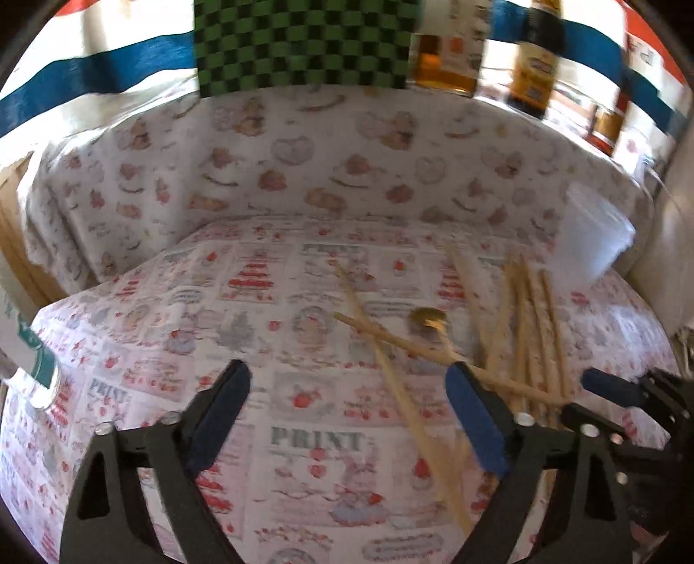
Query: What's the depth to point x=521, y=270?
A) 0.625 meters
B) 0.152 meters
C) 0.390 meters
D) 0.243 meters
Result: D
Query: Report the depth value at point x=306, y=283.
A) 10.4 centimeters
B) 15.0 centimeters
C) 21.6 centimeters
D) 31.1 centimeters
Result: C
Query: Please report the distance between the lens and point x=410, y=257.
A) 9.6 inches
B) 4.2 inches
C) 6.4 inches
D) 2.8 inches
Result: A
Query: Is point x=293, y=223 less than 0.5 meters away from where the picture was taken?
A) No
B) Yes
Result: B
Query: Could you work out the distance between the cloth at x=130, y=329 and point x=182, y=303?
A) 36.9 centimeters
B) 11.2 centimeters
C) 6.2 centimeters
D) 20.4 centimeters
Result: C
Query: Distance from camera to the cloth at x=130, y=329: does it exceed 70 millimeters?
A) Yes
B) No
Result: A
